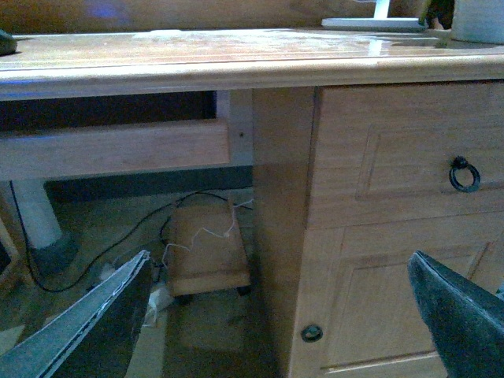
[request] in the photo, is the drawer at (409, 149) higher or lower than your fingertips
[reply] higher
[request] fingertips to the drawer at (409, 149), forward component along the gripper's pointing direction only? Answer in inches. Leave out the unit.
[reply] 11.5
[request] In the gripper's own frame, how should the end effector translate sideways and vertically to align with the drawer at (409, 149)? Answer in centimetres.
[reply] 19.0 right and 8.0 down
